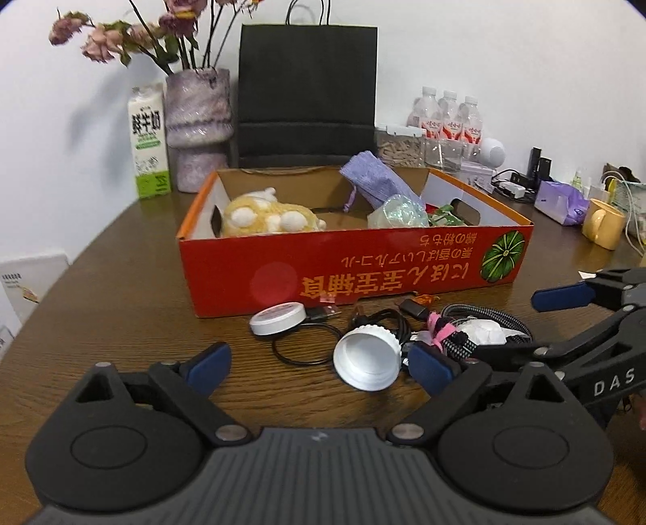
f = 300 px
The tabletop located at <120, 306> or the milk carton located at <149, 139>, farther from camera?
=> milk carton
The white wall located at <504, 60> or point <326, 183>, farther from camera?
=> white wall located at <504, 60>
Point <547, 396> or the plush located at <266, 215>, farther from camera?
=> plush located at <266, 215>
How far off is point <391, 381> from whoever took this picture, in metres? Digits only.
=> 0.171
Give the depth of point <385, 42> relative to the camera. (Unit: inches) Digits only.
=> 20.6
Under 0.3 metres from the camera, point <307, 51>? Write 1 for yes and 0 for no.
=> 0
